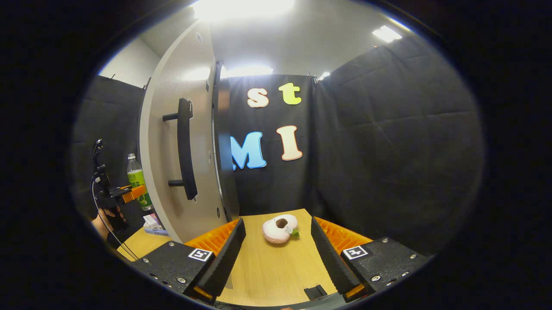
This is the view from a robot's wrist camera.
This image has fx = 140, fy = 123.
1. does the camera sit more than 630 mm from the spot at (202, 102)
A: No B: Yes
A
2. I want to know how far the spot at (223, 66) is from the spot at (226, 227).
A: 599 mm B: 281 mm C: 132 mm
A
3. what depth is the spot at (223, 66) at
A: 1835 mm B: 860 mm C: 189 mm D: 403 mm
D
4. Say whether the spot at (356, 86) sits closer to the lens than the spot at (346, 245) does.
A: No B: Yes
A
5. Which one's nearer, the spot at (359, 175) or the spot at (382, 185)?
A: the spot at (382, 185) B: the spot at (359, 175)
A
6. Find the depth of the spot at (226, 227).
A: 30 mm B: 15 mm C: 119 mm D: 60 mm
C
